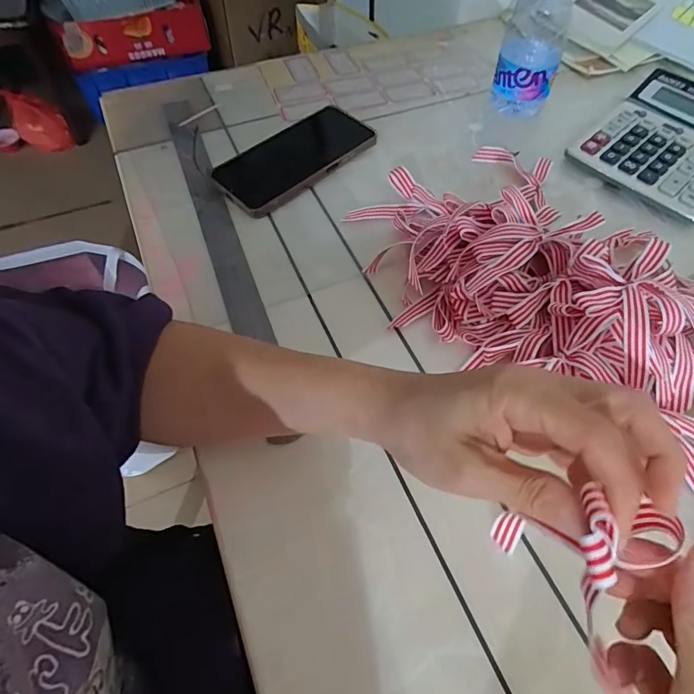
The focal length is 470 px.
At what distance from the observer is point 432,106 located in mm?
530

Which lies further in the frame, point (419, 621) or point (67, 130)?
point (67, 130)

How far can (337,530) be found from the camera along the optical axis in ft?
0.990

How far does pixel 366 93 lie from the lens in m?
0.538

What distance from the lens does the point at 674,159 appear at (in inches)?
17.40

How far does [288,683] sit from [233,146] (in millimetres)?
439

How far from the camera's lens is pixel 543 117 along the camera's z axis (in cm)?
51.5

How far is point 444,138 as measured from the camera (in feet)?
1.624

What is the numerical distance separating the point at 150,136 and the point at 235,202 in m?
0.151

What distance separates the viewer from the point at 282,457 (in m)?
0.318

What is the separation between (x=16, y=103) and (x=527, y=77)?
5.691ft

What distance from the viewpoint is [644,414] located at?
0.181 metres

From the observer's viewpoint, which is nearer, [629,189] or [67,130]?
[629,189]

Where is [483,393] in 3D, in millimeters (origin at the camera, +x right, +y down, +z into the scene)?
(57, 18, 193)

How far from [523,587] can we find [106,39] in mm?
1975

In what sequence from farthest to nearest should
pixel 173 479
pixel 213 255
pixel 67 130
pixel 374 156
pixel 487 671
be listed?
pixel 67 130 → pixel 173 479 → pixel 374 156 → pixel 213 255 → pixel 487 671

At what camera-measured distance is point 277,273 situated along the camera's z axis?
0.400 metres

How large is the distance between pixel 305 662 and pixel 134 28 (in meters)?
1.916

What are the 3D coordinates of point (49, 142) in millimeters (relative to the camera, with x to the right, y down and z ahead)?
(-1016, -711, 1665)

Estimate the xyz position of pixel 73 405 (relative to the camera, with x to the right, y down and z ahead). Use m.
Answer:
(-0.136, 0.028, 0.253)

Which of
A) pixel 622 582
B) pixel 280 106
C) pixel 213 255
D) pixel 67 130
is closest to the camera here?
pixel 622 582

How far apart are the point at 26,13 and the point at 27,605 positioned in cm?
187.8

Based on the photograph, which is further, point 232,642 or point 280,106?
point 280,106
